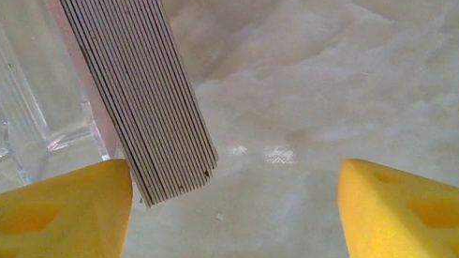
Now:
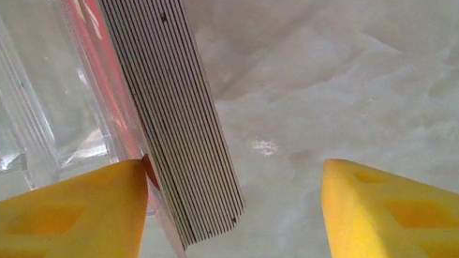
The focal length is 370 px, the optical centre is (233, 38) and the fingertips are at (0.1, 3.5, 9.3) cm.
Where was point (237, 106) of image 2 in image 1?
[227, 85]
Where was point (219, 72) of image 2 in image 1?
[207, 50]
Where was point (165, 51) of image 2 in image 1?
out of view
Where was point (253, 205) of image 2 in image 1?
[250, 191]
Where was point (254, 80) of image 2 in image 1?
[243, 57]
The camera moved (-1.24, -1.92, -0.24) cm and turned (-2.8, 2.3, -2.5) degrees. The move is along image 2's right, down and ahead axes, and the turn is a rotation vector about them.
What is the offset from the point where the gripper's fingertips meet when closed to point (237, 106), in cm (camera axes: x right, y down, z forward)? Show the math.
In image 1: (227, 85)
Lens distortion: small
With the camera's turn undone = (227, 85) rotated by (2.8, -2.3, 2.5) degrees = (211, 66)
Parallax in y = 66 - 106 = -40 px
Pixels from centre = 66 - 38 = 28 px
Depth = (focal length × move down - pixels from centre × move ahead) / parallax = (370 × (-1.92) - 28 × (-0.24)) / (-40) = (-710.4 - (-6.72)) / (-40) = -703.68 / (-40) = 17.6 cm
Right of the camera = (x - centre x) × depth / focal length = (237 - 233) × 17.6 / 370 = 0.2 cm
Down from the camera = (y - centre y) × depth / focal length = (106 - 38) × 17.6 / 370 = 3.2 cm
From the fingertips = (right, down, depth) - fingertips = (0.2, 3.2, 17.6) - (0.1, 3.5, 9.3) = (0.1, -0.3, 8.3) cm
Between the fingers? no
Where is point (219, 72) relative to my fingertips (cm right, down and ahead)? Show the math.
In image 1: (207, 50)
Lens distortion: small
With the camera's turn undone = (207, 50) rotated by (2.8, -2.3, 2.5) degrees = (192, 30)
Parallax in y = 30 - 72 = -42 px
Pixels from centre = 30 - 38 = -8 px
Depth = (focal length × move down - pixels from centre × move ahead) / parallax = (370 × (-1.92) - (-8) × (-0.24)) / (-42) = (-710.4 - 1.92) / (-42) = -712.32 / (-42) = 17.0 cm
Right of the camera = (x - centre x) × depth / focal length = (219 - 233) × 17.0 / 370 = -0.6 cm
Down from the camera = (y - centre y) × depth / focal length = (72 - 38) × 17.0 / 370 = 1.6 cm
From the fingertips = (right, down, depth) - fingertips = (-0.6, 1.6, 17.0) - (0.1, 3.5, 9.3) = (-0.7, -1.9, 7.7) cm
Between the fingers? no
